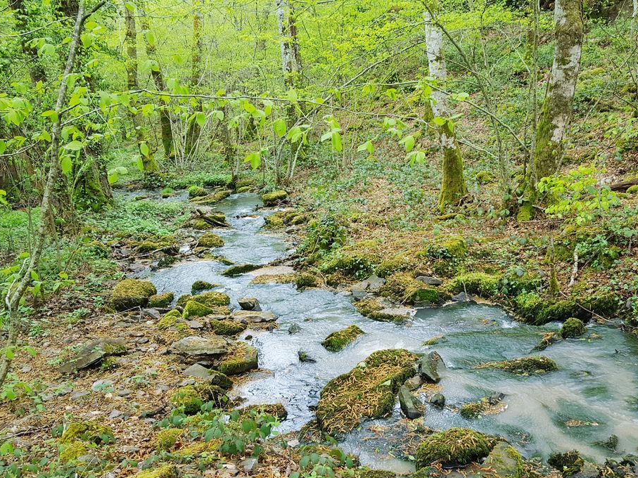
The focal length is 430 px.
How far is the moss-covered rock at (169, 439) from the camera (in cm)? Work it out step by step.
Opposite edges: (156, 439), (180, 439)
Physical size: about 22.7 cm
Apparent size = 180 - 156 = 24 px
Distance = focal length * physical size / apparent size = 430 * 22.7 / 24 = 406.7 cm
